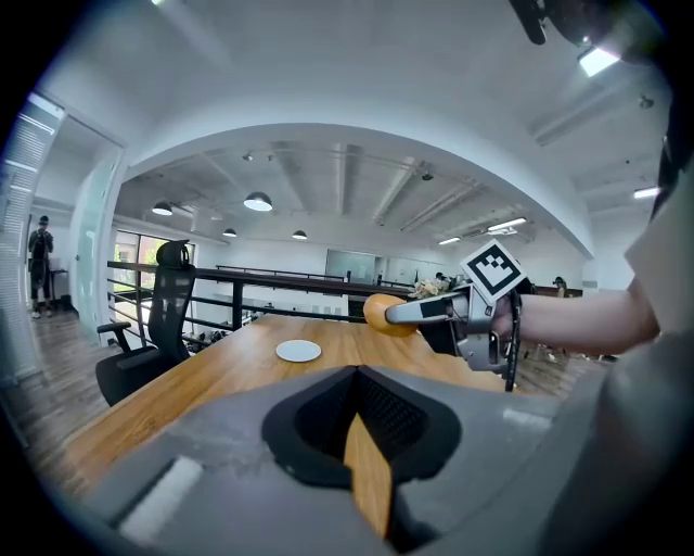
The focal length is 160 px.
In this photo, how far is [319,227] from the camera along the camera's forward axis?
5903 mm

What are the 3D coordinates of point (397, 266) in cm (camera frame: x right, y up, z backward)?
(181.3, 58.4, -605.7)

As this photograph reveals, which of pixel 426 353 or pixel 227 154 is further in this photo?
pixel 227 154

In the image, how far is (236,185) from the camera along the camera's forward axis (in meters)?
3.69

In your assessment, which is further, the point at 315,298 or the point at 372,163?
the point at 315,298

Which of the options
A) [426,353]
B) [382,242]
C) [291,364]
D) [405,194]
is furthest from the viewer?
[382,242]

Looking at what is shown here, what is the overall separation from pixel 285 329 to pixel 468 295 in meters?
0.75

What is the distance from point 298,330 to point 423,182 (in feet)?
14.27

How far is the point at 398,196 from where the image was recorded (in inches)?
171.21

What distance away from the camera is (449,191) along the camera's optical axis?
11.586 ft

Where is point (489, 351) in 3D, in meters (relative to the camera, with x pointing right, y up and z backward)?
(0.185, -0.092, -0.168)

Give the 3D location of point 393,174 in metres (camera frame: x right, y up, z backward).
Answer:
(1.059, 2.631, -3.506)

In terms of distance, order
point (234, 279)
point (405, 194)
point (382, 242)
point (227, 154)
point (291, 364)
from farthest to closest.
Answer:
1. point (382, 242)
2. point (405, 194)
3. point (227, 154)
4. point (234, 279)
5. point (291, 364)

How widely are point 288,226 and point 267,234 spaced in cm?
89.6

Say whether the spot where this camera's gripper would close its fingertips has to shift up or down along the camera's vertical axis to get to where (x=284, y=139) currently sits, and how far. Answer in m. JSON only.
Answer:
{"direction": "up", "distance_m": 1.264}

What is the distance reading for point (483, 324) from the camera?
0.16 m

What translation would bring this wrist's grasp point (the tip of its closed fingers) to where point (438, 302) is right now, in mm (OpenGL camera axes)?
(109, 27, -89)

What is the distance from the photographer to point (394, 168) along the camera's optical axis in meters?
3.29

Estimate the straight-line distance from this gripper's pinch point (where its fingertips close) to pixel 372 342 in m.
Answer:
0.65

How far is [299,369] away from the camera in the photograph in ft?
1.45

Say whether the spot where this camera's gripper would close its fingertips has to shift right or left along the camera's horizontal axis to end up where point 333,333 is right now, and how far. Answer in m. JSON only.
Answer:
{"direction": "left", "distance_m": 0.086}

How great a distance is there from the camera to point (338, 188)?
4.34 meters

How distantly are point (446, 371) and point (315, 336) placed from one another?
0.55 m

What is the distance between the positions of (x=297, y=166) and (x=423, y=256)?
5.32 meters

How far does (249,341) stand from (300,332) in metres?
0.23

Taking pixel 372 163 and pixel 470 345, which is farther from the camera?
pixel 372 163

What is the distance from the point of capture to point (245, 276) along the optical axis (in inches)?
39.28
